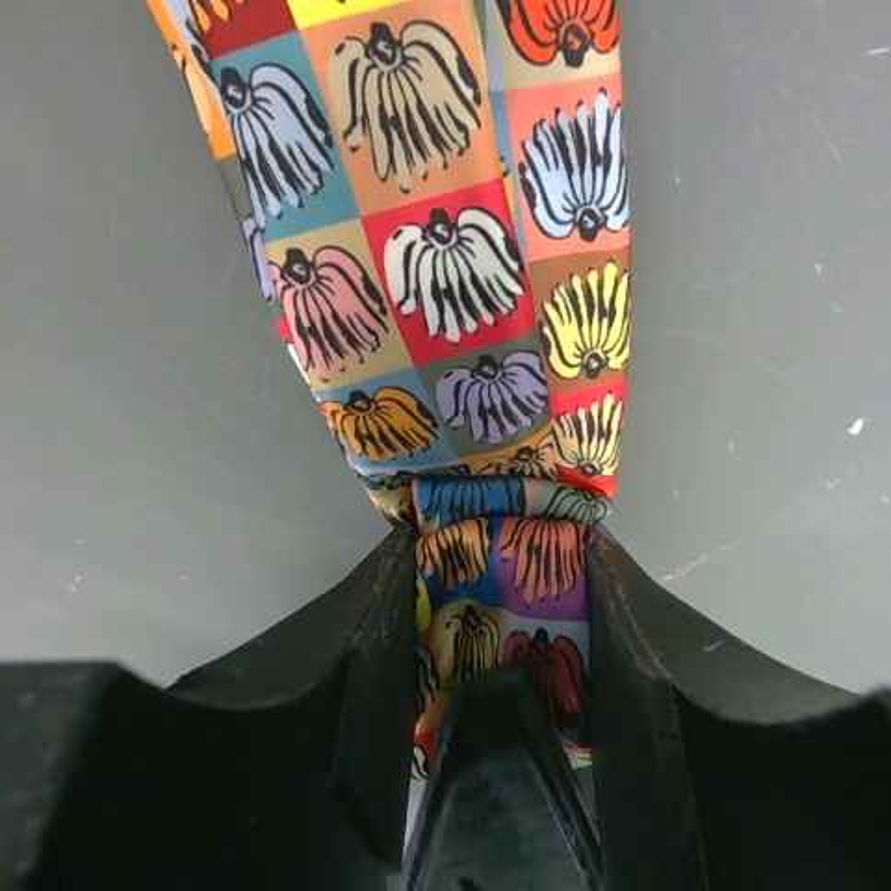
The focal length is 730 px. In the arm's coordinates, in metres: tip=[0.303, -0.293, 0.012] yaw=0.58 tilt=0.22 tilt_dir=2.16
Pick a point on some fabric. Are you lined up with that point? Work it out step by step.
Fabric: at (420, 153)
Going straight down, the gripper lands at: (502, 539)
Gap right in the image ≈ -0.009 m
Gap up in the image ≈ 0.079 m
Image right, in the arm's axes = (cos(yaw), sin(yaw)) = (cos(0.58), sin(0.58)) = (0.836, 0.548)
Image up, in the arm's axes = (-sin(yaw), cos(yaw)) = (-0.548, 0.836)
Move = gap right × image right + gap up × image up = -0.009 × (0.836, 0.548) + 0.079 × (-0.548, 0.836) = (-0.051, 0.061) m
Target = tip + move = (0.303, -0.293) + (-0.051, 0.061) = (0.252, -0.232) m
Distance to move = √((-0.051)² + 0.061²) = 0.080 m
Lined up (within 0.02 m)? 0.080 ≥ 0.02, so no
